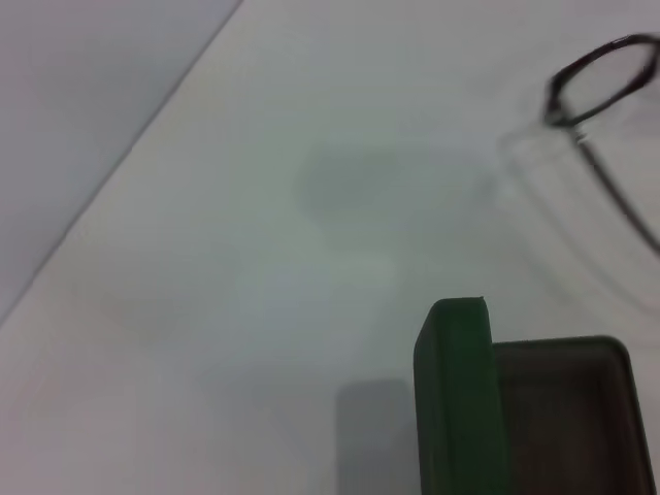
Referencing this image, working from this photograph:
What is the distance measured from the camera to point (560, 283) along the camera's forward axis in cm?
31.4

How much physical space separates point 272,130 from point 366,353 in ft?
0.496

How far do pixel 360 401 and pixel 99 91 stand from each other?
213mm

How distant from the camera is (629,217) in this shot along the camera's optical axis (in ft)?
1.069

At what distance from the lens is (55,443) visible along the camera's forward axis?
308mm

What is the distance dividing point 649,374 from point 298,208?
0.192 metres

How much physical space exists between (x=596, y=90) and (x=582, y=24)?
0.052 metres

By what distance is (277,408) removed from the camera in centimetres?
30.2

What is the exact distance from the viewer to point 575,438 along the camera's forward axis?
0.888 feet

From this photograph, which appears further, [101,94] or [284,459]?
[101,94]

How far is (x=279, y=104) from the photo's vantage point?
1.272ft

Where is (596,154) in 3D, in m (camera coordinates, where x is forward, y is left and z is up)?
(0.345, -0.149, 0.053)

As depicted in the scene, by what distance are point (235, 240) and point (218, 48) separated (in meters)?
0.144

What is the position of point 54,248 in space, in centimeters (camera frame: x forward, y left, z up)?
(35.4, 15.0, 0.1)

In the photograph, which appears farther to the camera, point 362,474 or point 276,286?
point 276,286

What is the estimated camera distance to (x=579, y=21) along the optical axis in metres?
0.390

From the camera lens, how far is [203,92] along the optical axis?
1.307ft

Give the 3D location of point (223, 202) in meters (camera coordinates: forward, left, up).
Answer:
(0.360, 0.057, 0.028)

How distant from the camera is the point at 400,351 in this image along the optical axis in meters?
0.308

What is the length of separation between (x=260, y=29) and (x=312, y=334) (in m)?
0.217

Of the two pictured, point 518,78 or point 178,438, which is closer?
point 178,438
